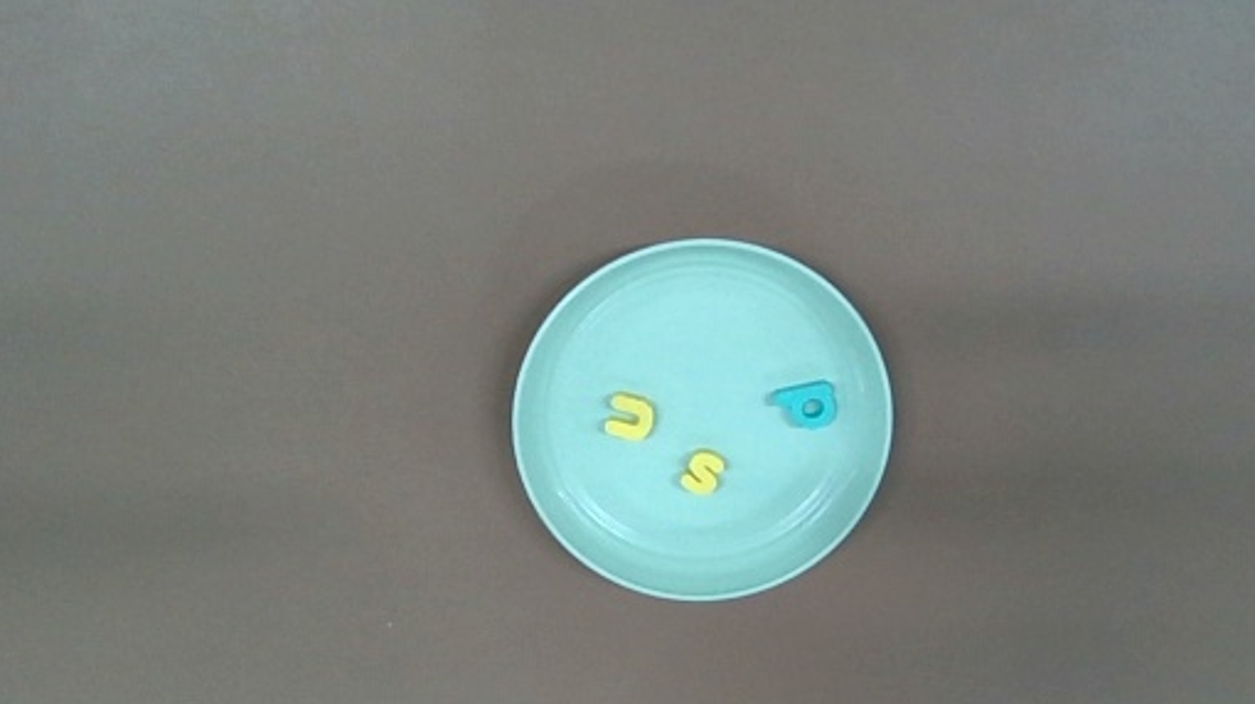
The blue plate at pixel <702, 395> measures 198 millimeters across.
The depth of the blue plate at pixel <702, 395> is 508 millimeters.
